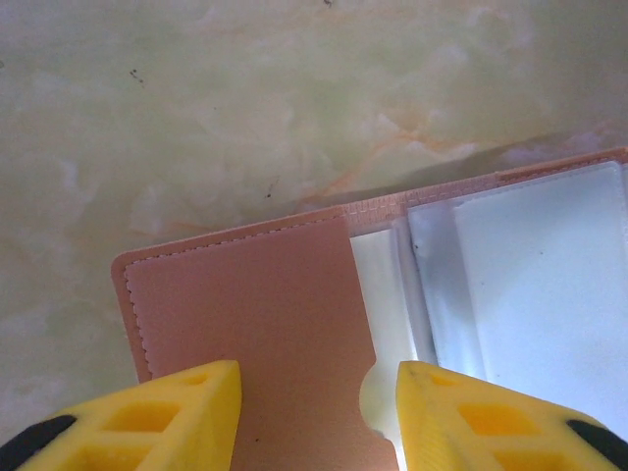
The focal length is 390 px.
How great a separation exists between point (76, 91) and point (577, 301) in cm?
14.4

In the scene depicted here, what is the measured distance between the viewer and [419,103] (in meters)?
0.108

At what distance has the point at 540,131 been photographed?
0.116m

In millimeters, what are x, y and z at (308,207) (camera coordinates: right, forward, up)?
(-1, 103, 7)

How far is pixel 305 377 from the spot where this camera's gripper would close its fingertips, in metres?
0.008

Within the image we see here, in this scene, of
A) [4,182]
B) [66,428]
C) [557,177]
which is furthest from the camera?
[557,177]

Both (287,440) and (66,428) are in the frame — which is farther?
(287,440)

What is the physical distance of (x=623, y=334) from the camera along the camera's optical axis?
0.371 ft

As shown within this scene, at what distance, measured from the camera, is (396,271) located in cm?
10.8

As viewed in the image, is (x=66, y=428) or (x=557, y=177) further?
(x=557, y=177)

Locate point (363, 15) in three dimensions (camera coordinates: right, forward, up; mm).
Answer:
(13, 104, 60)

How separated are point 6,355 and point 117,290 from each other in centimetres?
2.9

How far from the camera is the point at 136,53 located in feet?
0.306

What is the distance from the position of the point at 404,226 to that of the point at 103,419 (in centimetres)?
8.2

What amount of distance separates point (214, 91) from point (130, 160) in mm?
27

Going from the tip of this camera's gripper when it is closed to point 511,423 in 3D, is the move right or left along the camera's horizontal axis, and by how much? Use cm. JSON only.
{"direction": "right", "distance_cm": 3.5}

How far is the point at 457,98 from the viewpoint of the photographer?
110 millimetres

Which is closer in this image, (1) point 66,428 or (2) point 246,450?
(1) point 66,428

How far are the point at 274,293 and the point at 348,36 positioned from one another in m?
0.071

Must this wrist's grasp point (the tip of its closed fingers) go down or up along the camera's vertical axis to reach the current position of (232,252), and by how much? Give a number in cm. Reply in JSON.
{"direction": "up", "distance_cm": 2.5}

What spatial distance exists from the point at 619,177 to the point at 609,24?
0.158ft

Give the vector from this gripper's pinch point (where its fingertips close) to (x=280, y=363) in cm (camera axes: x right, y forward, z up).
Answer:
(-1.0, 0.2, -0.2)

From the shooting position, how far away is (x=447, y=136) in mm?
110

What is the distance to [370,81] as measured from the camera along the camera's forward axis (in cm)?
10.5

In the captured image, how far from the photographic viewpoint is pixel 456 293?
10.6 cm

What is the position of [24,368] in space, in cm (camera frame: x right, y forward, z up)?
(-6.9, 9.0, -3.2)

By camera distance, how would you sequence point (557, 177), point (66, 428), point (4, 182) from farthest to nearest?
1. point (557, 177)
2. point (4, 182)
3. point (66, 428)
